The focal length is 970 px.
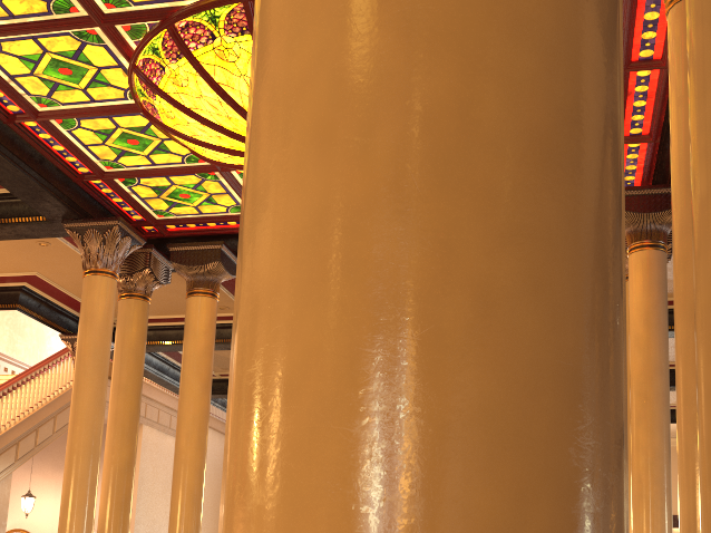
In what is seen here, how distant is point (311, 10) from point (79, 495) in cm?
943

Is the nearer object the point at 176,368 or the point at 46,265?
the point at 46,265

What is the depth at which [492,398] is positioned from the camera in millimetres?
693

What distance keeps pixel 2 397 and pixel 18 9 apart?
1021 centimetres

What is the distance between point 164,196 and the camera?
1047cm

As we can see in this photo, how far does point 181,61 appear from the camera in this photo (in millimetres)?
7461

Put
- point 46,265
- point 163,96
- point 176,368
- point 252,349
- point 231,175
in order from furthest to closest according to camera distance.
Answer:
point 176,368 > point 46,265 > point 231,175 > point 163,96 > point 252,349

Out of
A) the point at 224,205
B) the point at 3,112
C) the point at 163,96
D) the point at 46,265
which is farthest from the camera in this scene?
the point at 46,265

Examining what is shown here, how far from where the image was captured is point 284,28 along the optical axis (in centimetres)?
86

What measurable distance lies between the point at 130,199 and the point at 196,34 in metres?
3.62

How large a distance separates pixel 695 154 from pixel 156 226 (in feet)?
25.4

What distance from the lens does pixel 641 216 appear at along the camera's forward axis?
9.11 meters

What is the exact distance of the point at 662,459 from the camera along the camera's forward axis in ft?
27.6

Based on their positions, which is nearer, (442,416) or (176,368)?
(442,416)

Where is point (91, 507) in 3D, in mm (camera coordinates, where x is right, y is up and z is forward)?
(-2626, -2428, 9581)

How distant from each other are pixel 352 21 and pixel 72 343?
14.7 meters

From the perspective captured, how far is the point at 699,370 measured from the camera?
4083mm

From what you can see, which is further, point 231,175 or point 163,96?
point 231,175

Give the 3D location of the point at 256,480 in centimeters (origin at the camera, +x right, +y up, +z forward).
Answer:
(-7, -16, 73)

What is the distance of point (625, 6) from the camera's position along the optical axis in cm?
699

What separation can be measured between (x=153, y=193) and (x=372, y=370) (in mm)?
9963

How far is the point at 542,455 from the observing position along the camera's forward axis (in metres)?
0.69

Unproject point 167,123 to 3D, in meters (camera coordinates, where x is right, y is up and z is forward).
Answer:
(-1.57, 1.17, 8.33)
